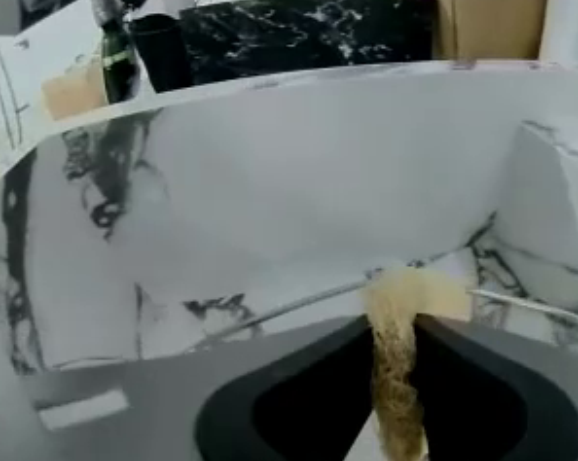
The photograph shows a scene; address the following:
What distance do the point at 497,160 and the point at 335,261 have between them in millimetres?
156

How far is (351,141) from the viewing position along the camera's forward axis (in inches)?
6.66

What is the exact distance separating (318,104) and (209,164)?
0.243 ft

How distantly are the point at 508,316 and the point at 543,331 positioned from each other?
31 millimetres

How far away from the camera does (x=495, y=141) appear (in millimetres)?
167

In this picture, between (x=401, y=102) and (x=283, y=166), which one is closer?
(x=401, y=102)

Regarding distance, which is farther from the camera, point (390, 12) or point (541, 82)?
point (390, 12)

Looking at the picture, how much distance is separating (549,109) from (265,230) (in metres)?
0.233

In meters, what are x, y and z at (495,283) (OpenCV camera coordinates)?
(0.172, 0.053, 0.212)

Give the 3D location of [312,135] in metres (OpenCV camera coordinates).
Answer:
(0.012, -0.055, 0.167)

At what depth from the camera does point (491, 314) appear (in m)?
0.194

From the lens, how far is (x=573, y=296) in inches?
5.49

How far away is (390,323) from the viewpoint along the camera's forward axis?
101mm

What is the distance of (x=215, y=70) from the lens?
556 millimetres

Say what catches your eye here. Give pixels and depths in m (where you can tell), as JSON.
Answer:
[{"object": "glass pot lid", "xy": [577, 319]}, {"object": "marble sink", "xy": [267, 199], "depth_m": 0.198}, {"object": "tan sponge", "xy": [399, 395], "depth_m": 0.103}]

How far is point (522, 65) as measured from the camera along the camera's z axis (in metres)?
0.137

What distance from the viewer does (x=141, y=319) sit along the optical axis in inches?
9.86

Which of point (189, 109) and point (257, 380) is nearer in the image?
point (257, 380)
